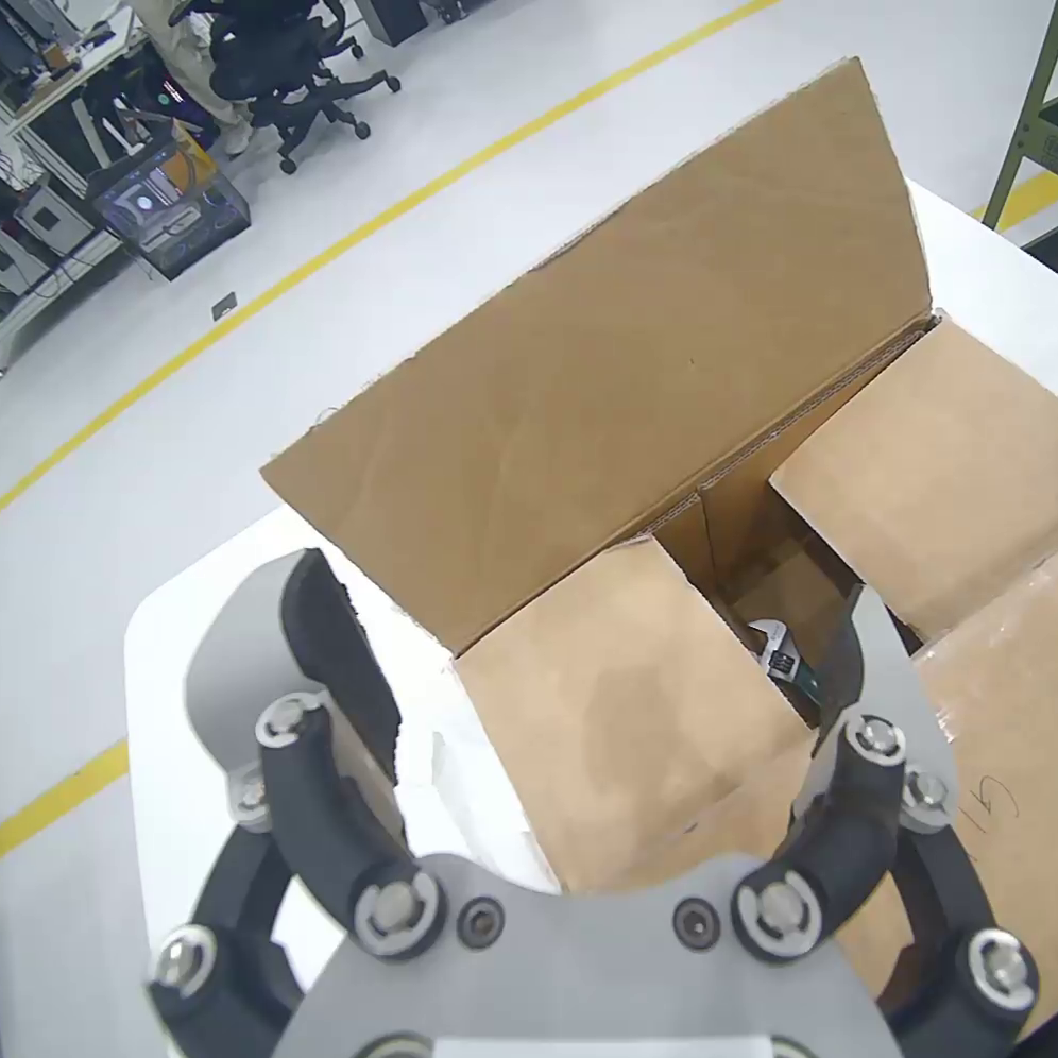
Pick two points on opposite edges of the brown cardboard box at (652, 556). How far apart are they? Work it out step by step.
Physical size ~ 30.0 cm
Endpoints: (469, 690), (961, 332)
Apparent size = sqrt((961 - 469)**2 + (690 - 332)**2) = 608 px
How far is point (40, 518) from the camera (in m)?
1.743
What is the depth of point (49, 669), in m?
1.443
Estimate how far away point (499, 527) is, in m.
0.241
